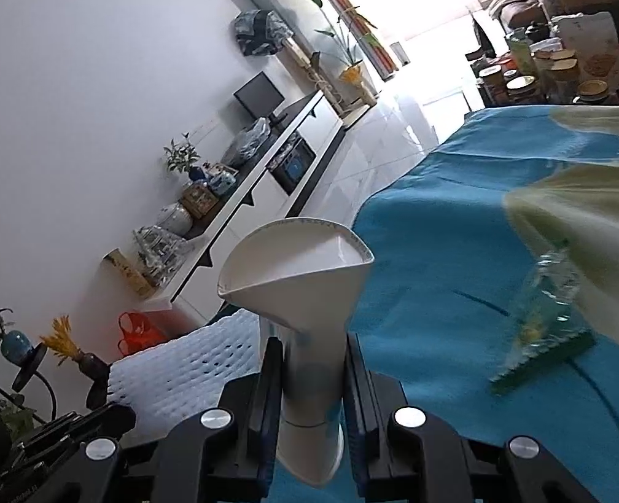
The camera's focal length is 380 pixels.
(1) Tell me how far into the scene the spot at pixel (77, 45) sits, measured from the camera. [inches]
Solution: 63.6 inches
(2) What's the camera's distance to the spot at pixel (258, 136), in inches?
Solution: 91.3 inches
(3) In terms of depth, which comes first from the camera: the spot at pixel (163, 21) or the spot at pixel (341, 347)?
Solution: The spot at pixel (341, 347)
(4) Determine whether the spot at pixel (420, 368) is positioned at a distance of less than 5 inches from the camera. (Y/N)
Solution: N
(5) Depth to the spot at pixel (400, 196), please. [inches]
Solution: 10.9 inches
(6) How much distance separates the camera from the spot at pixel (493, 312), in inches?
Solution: 6.9 inches
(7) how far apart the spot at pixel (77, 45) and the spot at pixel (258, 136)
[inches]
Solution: 51.3 inches
